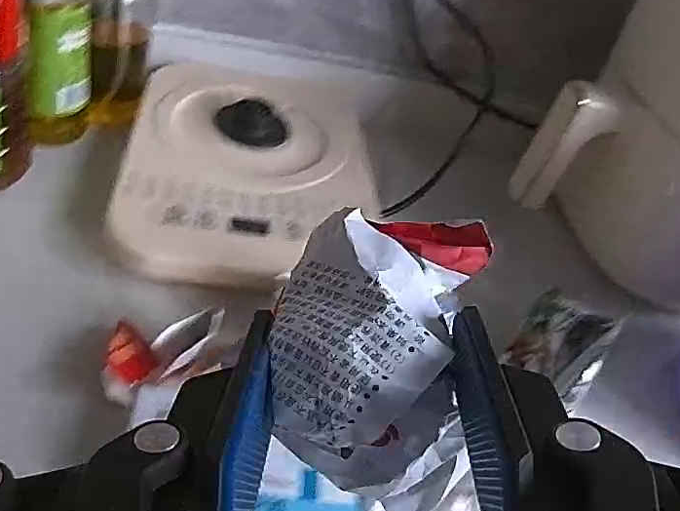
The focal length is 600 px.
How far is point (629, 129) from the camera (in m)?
0.42
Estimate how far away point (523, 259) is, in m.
0.44
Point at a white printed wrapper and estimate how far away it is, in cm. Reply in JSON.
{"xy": [360, 332], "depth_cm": 10.7}
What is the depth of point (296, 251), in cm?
34.5
